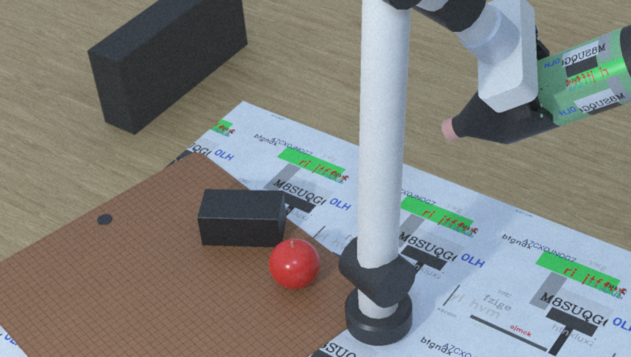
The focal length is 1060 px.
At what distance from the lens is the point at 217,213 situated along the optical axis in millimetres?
1456

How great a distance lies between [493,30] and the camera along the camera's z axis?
121.2 cm

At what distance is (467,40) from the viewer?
1223mm

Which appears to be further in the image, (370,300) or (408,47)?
(370,300)

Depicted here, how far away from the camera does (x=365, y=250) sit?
125.3 centimetres

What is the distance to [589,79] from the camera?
126.3cm

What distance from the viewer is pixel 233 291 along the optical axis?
142.0cm

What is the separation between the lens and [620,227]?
8.629ft

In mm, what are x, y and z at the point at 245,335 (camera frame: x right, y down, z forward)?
(-89, 201, 1361)

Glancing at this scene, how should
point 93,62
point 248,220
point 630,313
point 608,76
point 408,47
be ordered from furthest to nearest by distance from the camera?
point 93,62 → point 248,220 → point 630,313 → point 608,76 → point 408,47

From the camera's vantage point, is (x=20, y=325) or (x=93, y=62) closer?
(x=20, y=325)

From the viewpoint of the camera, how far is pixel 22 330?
1392 mm

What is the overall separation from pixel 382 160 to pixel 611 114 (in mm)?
1958

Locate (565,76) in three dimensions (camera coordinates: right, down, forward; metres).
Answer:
(0.301, -0.122, 1.280)

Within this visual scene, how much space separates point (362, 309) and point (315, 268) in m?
0.099

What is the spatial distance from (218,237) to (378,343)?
0.946ft

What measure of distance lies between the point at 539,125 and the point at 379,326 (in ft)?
1.050
